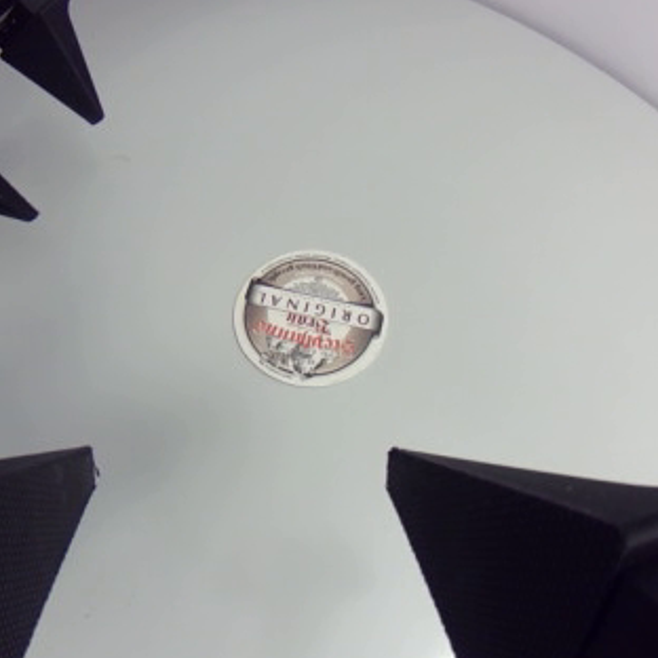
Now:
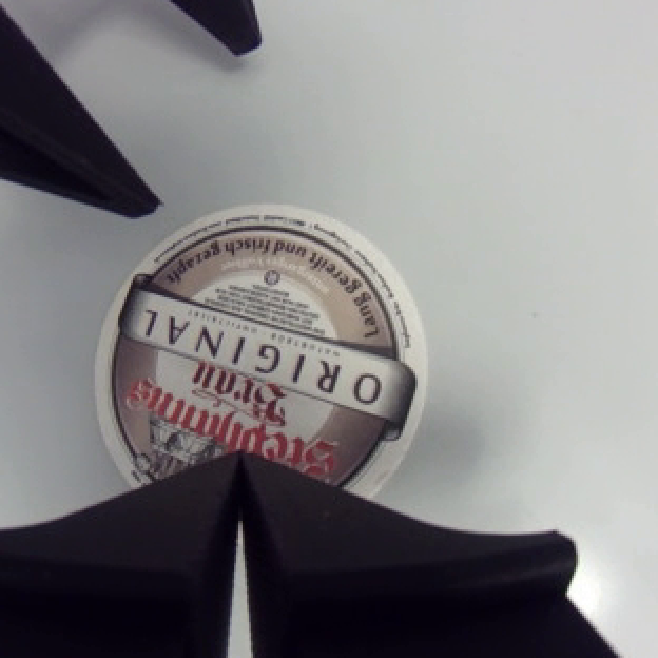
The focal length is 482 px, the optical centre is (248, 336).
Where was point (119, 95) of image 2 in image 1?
[226, 195]
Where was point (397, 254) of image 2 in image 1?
[370, 269]
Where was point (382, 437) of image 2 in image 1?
[372, 337]
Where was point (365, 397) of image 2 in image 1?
[363, 322]
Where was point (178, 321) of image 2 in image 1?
[276, 296]
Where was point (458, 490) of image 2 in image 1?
[408, 357]
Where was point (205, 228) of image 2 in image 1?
[285, 259]
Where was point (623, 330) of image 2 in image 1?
[473, 295]
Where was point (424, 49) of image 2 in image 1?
[378, 183]
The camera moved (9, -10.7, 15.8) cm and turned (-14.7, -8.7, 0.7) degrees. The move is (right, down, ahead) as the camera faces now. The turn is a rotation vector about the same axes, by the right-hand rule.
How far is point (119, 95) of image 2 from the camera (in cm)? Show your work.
Same point in image 1: (226, 195)
Lens distortion: too large to triangulate
Depth: about 18.1 cm
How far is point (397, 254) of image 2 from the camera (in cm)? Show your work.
Same point in image 1: (370, 269)
Lens distortion: too large to triangulate
Depth: about 13.9 cm
